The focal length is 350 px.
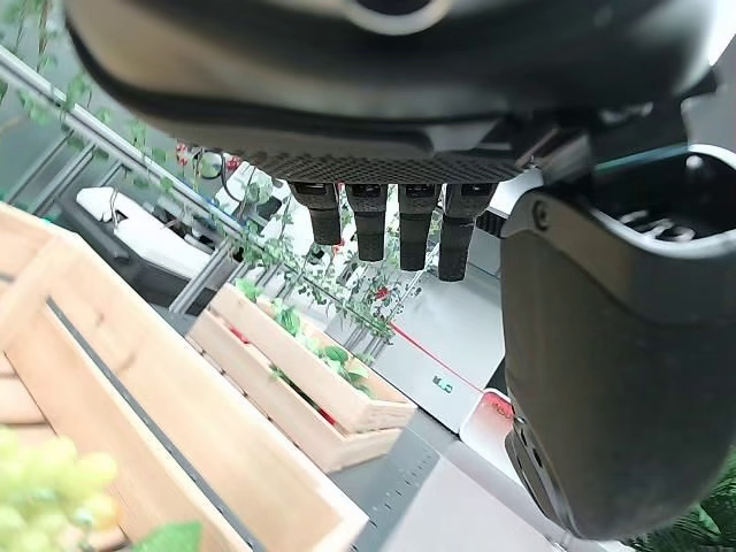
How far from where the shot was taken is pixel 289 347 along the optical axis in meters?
0.624

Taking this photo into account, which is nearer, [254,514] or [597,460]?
[597,460]

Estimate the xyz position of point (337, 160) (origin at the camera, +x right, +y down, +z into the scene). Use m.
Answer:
(-0.010, -0.026, 0.071)

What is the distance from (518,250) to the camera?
0.217 ft

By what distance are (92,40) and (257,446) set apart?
266mm

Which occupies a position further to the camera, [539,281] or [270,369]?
[270,369]

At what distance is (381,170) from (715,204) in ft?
0.181

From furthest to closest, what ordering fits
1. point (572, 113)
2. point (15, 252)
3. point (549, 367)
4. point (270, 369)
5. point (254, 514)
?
1. point (270, 369)
2. point (15, 252)
3. point (254, 514)
4. point (549, 367)
5. point (572, 113)

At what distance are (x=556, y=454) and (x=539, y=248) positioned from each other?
0.157ft

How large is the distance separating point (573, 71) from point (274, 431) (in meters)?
0.276

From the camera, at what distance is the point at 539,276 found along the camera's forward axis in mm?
61

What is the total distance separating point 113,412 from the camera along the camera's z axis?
0.289 m

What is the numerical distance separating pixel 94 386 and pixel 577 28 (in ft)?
1.302

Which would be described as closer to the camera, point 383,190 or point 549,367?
point 549,367

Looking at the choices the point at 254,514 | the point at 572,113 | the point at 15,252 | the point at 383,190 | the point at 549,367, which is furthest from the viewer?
the point at 15,252

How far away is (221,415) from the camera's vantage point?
0.881 ft

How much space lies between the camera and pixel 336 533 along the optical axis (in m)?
0.213

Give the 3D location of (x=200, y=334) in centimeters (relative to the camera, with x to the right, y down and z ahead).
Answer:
(-36.5, 8.9, 68.2)

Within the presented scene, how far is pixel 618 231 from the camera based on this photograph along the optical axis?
0.149ft

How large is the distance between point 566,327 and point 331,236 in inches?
4.93

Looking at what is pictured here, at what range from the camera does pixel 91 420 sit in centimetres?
29.2

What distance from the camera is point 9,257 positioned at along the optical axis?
330 millimetres

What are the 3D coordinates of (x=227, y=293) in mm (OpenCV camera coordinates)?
(-321, 10, 700)
